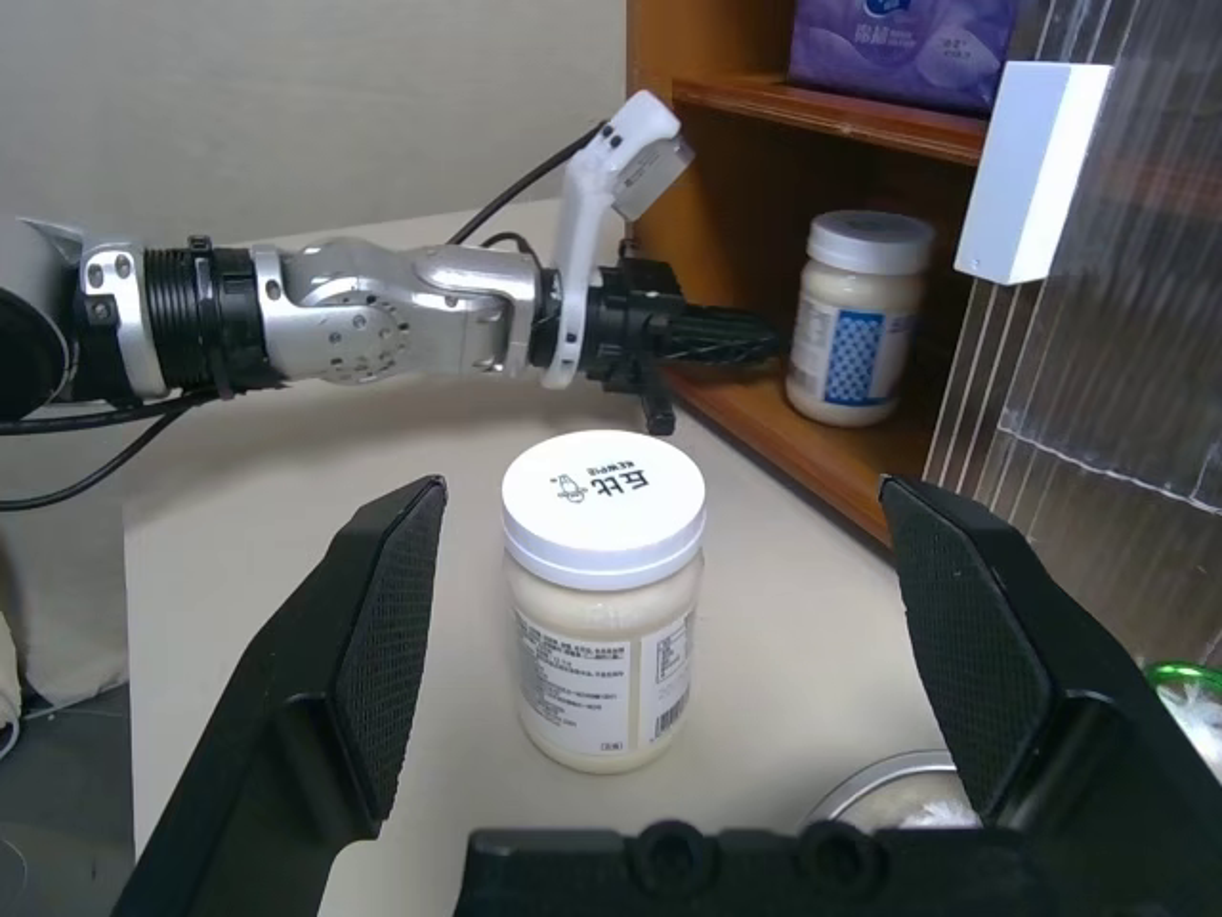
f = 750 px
How much is the width of the jar label at (x=850, y=354)? 4.7 centimetres.
How much is the width of the worktop jar at (x=604, y=505)? 4.8 centimetres.
How much is the width of the white bottle at (x=863, y=285)? 4.8 centimetres.
What size is the worktop jar at (x=604, y=505) along its longest edge? 9.7 centimetres.
Longest side of the white bottle at (x=863, y=285) — how long? 9.2 centimetres.
distance camera the box at (x=919, y=52) 26.6 centimetres.
